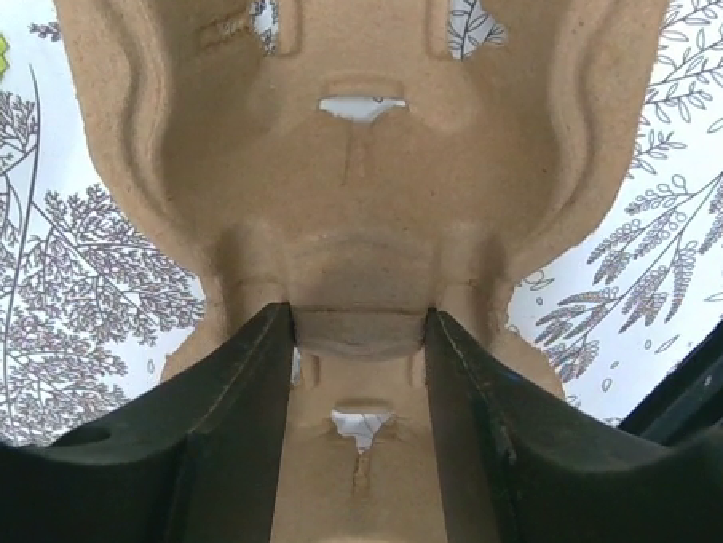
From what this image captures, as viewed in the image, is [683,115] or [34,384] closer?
[683,115]

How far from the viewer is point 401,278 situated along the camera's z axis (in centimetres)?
14.1

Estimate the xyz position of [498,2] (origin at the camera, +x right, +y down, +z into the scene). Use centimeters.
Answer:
(3.0, -5.8, 13.2)

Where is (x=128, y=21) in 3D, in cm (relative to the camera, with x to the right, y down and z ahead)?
(-4.1, -4.4, 10.8)

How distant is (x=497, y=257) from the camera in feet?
0.45

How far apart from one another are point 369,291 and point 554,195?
0.05 m

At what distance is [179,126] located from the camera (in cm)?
12.5

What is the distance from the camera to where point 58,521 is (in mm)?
44

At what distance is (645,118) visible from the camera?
15.9 centimetres

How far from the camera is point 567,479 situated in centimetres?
4.6

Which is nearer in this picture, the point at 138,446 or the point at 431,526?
the point at 138,446

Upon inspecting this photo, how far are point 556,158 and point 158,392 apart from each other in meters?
0.08

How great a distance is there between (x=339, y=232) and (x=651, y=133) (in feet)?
0.29

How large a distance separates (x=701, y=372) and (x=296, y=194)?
16.0 cm

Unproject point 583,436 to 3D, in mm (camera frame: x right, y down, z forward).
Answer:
(27, 20, 75)

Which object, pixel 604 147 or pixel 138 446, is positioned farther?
pixel 604 147

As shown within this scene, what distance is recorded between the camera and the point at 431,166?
148mm

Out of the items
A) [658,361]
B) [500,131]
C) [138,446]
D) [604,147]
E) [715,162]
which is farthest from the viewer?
[658,361]

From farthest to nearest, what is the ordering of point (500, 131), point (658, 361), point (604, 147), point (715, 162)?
point (658, 361) → point (715, 162) → point (500, 131) → point (604, 147)

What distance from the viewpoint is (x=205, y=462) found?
70mm

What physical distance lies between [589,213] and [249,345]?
0.07 meters

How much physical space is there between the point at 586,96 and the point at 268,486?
0.300 ft

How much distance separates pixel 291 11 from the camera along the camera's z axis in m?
0.14
